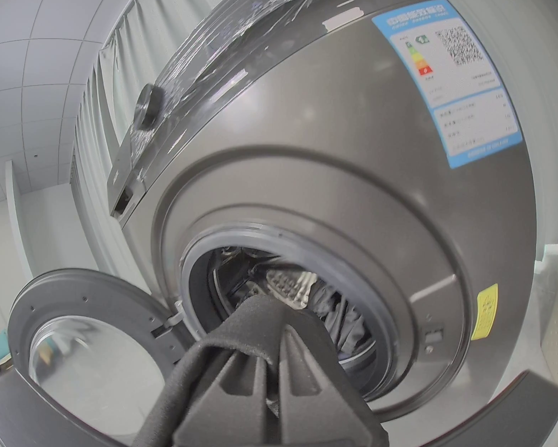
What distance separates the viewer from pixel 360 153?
0.114 meters

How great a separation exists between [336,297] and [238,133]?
13.57 inches

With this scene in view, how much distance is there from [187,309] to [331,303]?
0.902 feet

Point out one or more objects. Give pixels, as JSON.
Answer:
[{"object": "dark garment", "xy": [175, 394]}]

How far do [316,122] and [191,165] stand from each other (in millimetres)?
133

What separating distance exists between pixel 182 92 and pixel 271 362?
0.735ft

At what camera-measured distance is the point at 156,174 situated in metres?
0.206

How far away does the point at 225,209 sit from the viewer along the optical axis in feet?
0.618

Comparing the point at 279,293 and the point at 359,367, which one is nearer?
the point at 359,367

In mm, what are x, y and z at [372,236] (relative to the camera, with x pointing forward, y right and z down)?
(132, 71, 10)

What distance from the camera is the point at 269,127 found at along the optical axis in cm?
13.3

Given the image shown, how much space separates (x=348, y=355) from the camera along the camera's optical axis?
10.75 inches

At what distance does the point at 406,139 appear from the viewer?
0.321 ft

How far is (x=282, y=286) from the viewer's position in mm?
565

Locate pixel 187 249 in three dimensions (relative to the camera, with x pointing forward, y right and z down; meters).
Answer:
(0.227, -0.120, 0.035)

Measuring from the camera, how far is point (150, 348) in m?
0.250

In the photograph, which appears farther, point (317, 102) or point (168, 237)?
point (168, 237)
